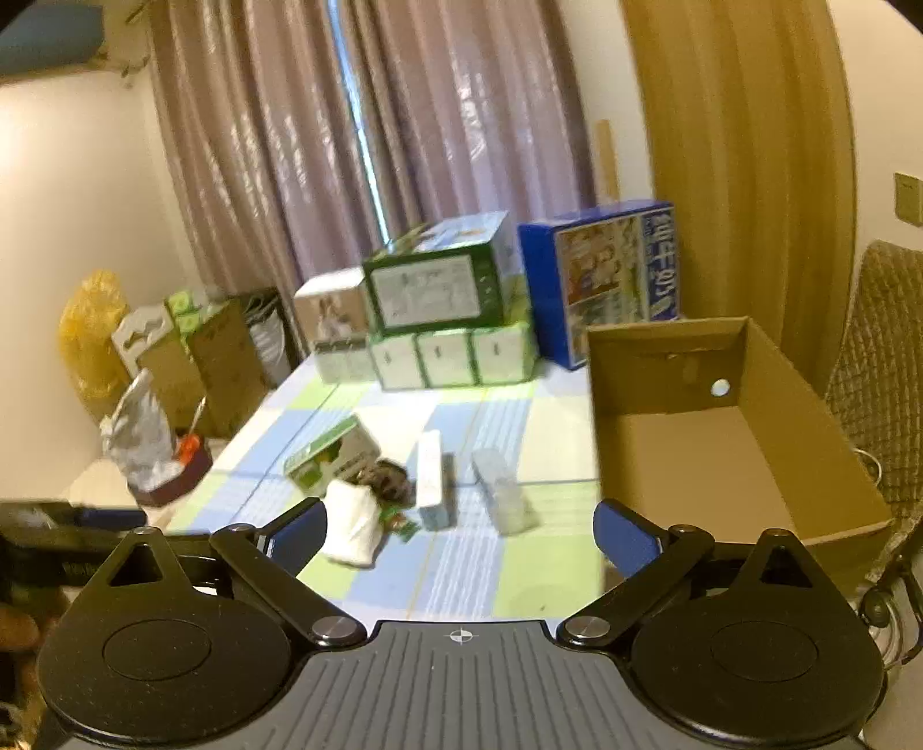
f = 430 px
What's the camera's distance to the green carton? 51.0 centimetres
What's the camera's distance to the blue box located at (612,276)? 62.7 centimetres
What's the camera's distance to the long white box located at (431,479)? 46.1 centimetres
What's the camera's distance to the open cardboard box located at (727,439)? 45.5 centimetres
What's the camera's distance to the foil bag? 106.1 centimetres
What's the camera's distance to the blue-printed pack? 40.7 centimetres
